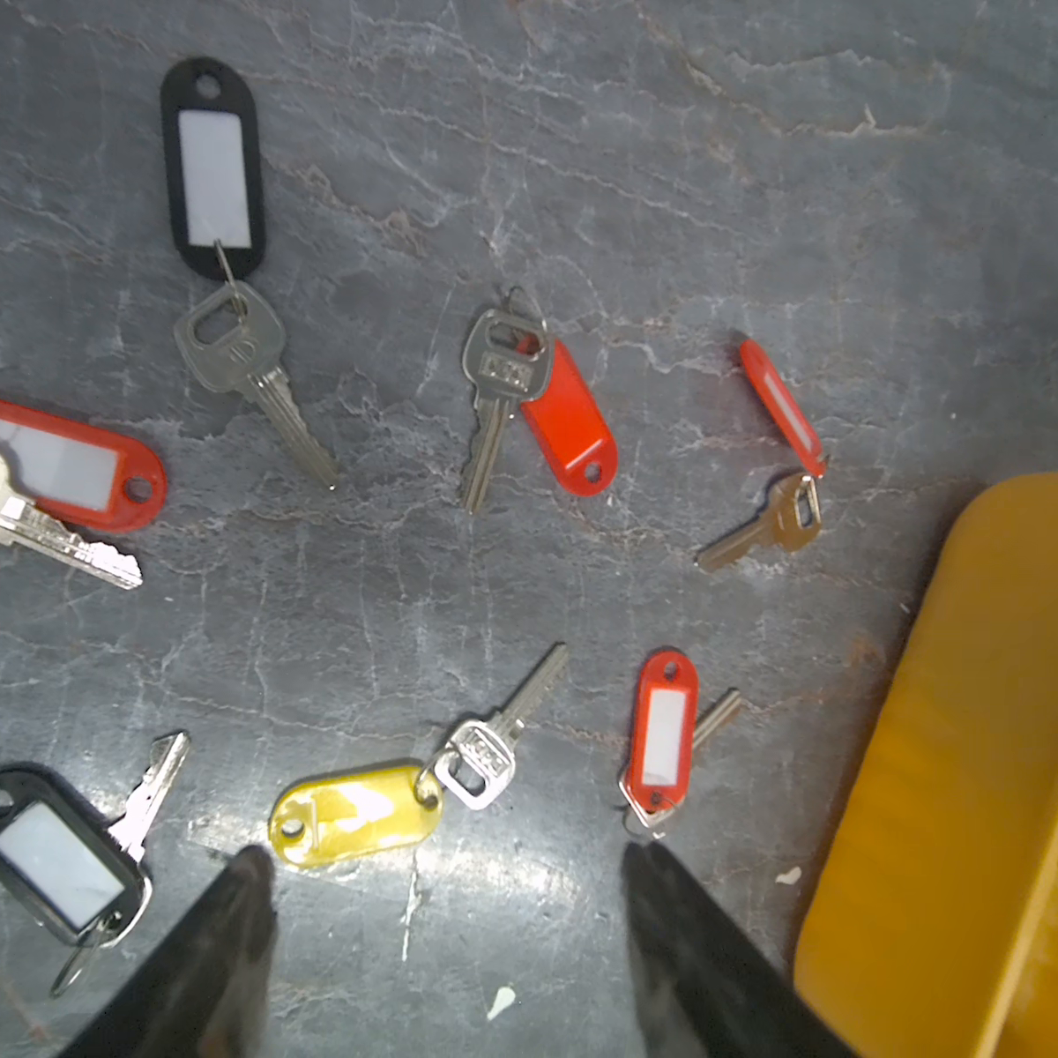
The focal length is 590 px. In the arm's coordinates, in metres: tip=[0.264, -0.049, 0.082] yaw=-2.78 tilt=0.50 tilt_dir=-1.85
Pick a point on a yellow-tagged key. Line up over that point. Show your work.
Yellow-tagged key: pixel (354, 815)
Spot straight below the gripper: (364, 703)
Gap right in the image ≈ -0.003 m
Gap up in the image ≈ -0.029 m
Image right, in the arm's axes = (cos(yaw), sin(yaw)) = (cos(-2.78), sin(-2.78)) = (-0.935, -0.354)
Image up, in the arm's axes = (-sin(yaw), cos(yaw)) = (0.354, -0.935)
Move = gap right · image right + gap up · image up = -0.003 · (-0.935, -0.354) + (-0.029) · (0.354, -0.935) = (-0.007, 0.028) m
New position = tip + move = (0.264, -0.049) + (-0.007, 0.028) = (0.257, -0.021) m
Length of the move = √((-0.007)² + 0.028²) = 0.029 m
Already lined up (within 0.02 m)? 0.029 ≥ 0.02, so no
